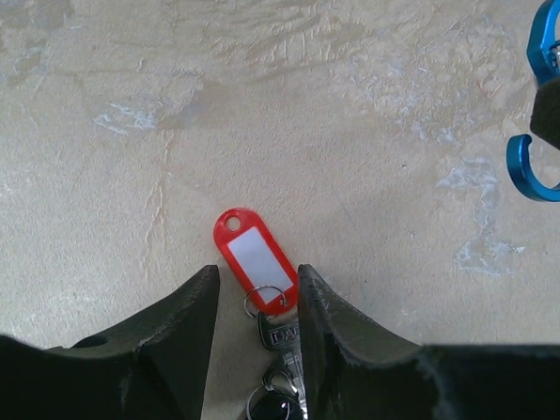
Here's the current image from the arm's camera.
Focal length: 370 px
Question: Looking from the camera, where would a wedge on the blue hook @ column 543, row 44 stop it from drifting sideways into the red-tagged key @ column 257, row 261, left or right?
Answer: left

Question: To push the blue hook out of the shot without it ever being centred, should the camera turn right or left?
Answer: left

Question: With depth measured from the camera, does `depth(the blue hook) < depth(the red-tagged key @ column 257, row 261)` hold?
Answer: yes

